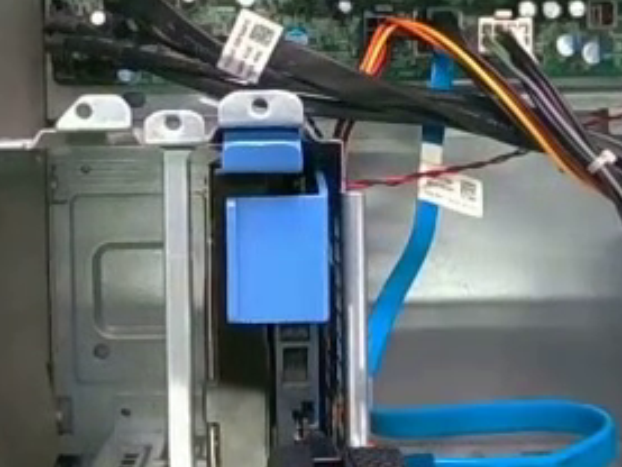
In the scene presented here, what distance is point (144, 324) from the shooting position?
342 millimetres

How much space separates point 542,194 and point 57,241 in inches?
7.40

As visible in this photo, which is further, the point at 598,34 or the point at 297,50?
the point at 598,34

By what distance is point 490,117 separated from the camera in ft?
0.914

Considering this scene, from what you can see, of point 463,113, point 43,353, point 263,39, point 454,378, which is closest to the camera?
point 263,39

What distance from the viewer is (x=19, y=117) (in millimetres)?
272

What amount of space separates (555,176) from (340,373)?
7.11 inches

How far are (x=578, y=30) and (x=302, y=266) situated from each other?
188 millimetres

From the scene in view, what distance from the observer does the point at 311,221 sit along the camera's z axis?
0.612 feet

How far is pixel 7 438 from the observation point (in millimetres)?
262

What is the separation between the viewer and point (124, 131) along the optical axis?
0.182 metres

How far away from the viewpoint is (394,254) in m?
0.351

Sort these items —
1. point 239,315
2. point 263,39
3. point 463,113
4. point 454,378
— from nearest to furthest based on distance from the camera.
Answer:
point 239,315
point 263,39
point 463,113
point 454,378

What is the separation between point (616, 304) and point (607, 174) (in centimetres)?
10.1

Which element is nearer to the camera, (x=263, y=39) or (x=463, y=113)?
(x=263, y=39)

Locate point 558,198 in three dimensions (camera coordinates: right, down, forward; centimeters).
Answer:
(9.6, -1.4, 35.2)

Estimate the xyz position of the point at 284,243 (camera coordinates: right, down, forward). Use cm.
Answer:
(-0.6, 0.2, 18.6)

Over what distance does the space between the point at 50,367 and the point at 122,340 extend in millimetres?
28

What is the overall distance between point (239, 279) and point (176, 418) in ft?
0.109

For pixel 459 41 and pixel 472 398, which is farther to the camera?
pixel 472 398

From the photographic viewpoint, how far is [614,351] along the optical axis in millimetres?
358

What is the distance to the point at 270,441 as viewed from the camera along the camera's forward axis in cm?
19.6

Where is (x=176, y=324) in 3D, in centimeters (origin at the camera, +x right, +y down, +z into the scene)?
(-2.9, 1.9, 19.0)
